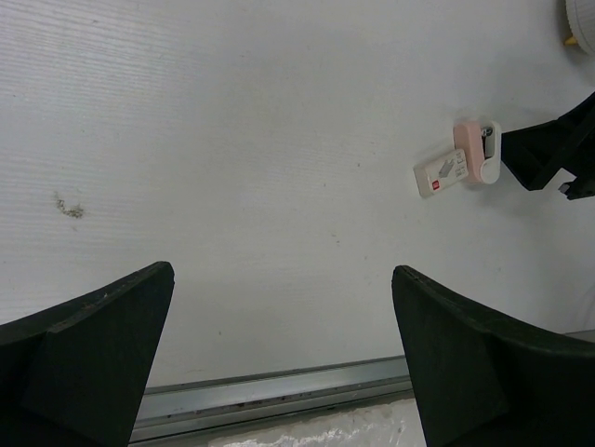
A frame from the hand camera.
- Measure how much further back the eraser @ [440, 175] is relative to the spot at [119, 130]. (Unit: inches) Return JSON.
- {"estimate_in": 4.0}
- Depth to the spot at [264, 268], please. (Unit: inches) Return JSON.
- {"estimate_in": 12.3}
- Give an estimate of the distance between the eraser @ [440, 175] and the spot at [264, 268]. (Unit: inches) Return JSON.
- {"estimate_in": 7.7}
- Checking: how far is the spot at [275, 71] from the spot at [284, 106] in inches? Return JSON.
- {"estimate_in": 1.1}
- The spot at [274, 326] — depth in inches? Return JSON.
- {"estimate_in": 12.7}
